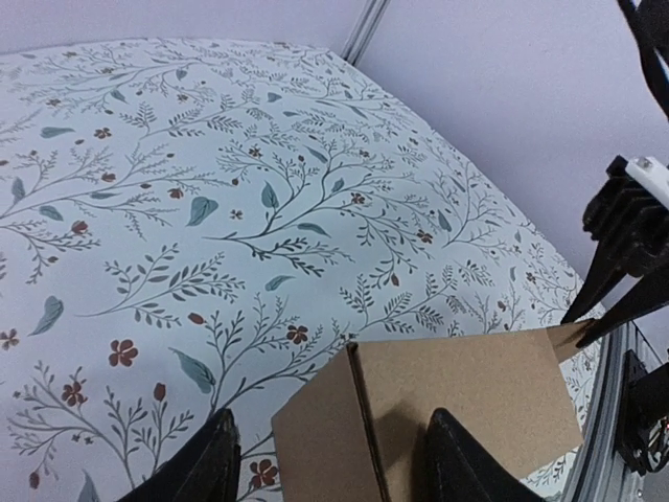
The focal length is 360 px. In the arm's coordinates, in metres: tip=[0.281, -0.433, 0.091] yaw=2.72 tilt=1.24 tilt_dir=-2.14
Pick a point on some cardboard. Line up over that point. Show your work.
Cardboard: at (349, 431)
Going straight down, the gripper lands at: (259, 468)
Offset right in the image ≈ 0.006 m
Offset up in the image ≈ 0.001 m
Image right, in the arm's axes = (cos(yaw), sin(yaw)) = (cos(2.72), sin(2.72)) = (-0.912, 0.409)
Image up, in the arm's axes = (-sin(yaw), cos(yaw)) = (-0.409, -0.912)
Move = offset right × image right + offset up × image up = 0.006 × (-0.912, 0.409) + 0.001 × (-0.409, -0.912) = (-0.006, 0.002) m
New position = tip + move = (0.281, -0.433) + (-0.006, 0.002) = (0.275, -0.431) m
Distance to move = √((-0.006)² + 0.002²) = 0.006 m
Lined up already (within 0.02 m)? 0.006 < 0.02, so yes
